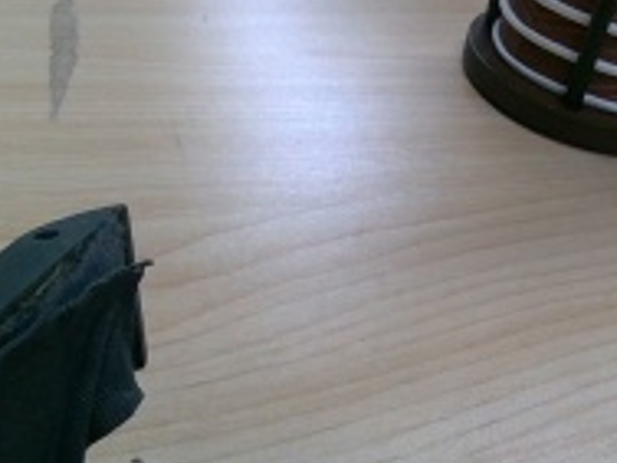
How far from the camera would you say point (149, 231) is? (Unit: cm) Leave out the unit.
19.7
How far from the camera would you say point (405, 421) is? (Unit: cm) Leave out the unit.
15.6
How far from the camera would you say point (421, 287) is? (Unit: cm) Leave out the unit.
18.9
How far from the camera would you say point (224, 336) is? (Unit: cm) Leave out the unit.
17.1
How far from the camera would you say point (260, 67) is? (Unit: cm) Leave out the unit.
27.1
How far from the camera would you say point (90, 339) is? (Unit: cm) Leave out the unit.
8.0
